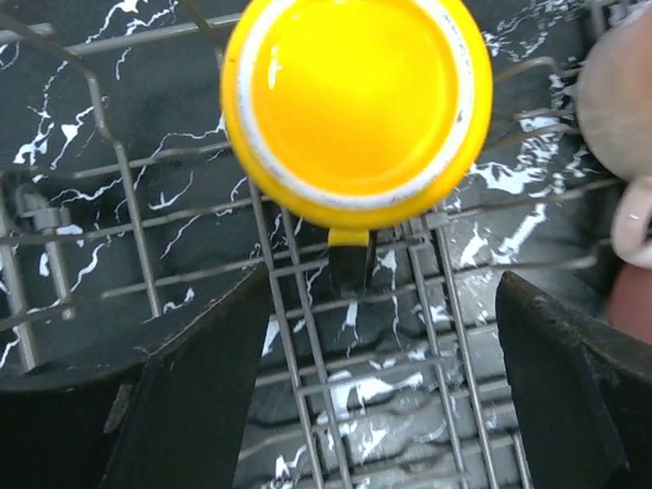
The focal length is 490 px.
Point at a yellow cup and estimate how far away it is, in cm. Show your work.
Pixel: (358, 68)
Endpoints: (252, 0), (460, 178)
Span in the image = sqrt((460 - 252)^2 + (178 - 0)^2) = 274 px
Actual span ≈ 8.0 cm
Depth = focal length * actual span / span in the image = 490 * 8.0 / 274 = 14.3 cm
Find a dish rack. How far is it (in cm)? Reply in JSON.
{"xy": [311, 463], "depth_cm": 23.8}
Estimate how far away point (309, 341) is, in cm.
24.2
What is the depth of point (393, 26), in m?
0.140
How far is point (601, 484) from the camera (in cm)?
7.6
